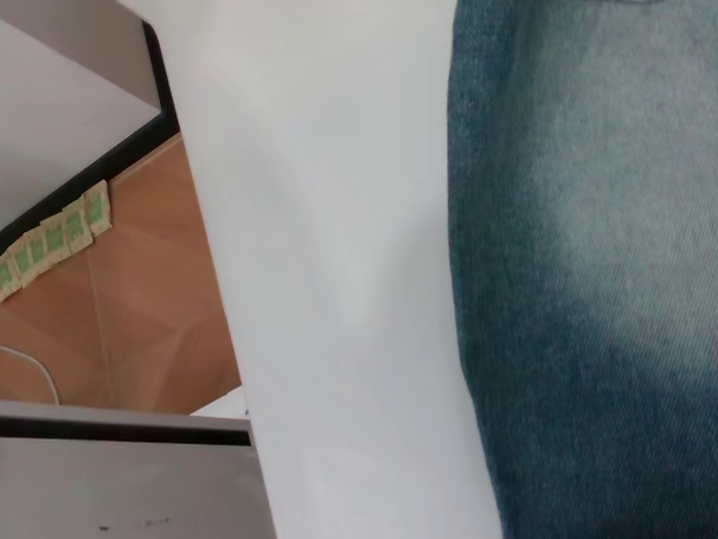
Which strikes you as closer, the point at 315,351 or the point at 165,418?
the point at 315,351

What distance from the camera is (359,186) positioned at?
0.928 feet

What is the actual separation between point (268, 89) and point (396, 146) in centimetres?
7.5

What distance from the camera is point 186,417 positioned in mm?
629

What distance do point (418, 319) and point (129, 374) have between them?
1220mm

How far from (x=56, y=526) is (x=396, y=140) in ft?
1.13

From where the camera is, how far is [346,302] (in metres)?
0.27

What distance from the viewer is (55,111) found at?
134.1 centimetres

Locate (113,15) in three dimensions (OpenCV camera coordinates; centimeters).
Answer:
(-47.8, -49.4, 141.9)

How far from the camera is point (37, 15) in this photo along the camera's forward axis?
1219 mm

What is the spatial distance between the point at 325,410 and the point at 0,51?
115.5 centimetres

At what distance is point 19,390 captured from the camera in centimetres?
152.2

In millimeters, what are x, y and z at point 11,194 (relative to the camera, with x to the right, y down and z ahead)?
(-721, -155, 1515)

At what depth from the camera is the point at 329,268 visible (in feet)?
0.92

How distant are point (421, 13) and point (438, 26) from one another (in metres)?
0.01

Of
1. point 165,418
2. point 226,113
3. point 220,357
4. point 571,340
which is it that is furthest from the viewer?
point 220,357

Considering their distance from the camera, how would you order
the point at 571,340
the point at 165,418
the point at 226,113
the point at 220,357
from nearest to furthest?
the point at 571,340 < the point at 226,113 < the point at 165,418 < the point at 220,357

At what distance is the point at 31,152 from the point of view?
1417mm

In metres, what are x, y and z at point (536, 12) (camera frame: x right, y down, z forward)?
(0.063, -0.092, 0.258)

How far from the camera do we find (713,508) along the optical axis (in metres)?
0.20

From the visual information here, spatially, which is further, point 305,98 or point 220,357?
point 220,357

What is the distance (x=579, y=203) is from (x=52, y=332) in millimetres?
1461

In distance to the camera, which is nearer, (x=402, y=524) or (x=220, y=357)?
(x=402, y=524)
